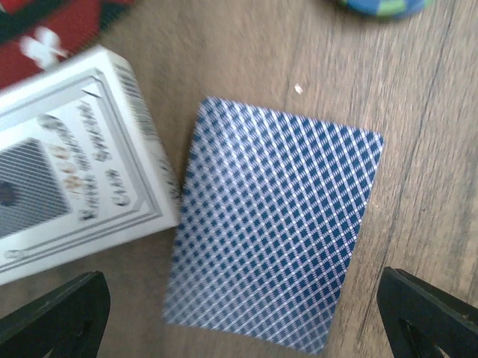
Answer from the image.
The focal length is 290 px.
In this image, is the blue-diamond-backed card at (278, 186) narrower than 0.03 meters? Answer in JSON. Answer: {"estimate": false}
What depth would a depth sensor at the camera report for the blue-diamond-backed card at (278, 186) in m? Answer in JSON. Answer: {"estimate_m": 0.113}
